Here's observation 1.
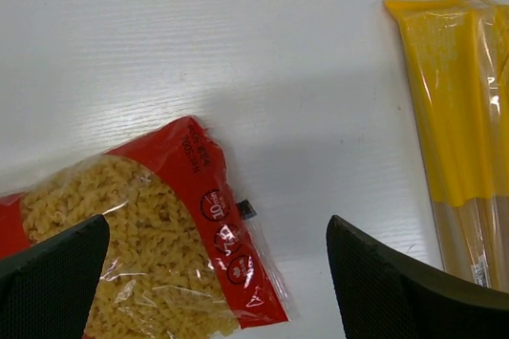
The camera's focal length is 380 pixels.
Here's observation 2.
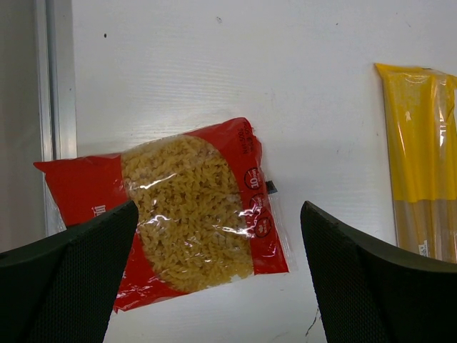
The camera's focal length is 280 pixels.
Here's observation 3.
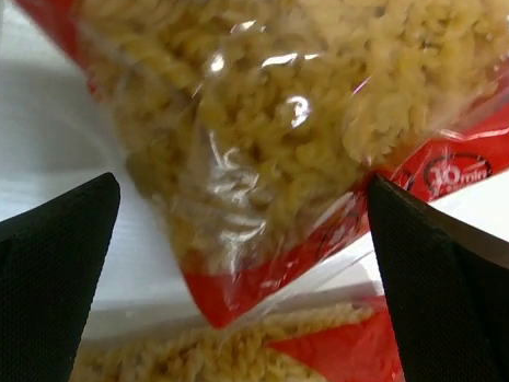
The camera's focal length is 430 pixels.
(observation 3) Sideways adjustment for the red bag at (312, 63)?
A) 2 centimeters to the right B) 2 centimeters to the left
A
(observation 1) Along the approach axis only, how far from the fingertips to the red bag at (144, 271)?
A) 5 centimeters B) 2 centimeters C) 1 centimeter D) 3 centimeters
D
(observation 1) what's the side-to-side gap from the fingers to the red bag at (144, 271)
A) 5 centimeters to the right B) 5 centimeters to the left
B
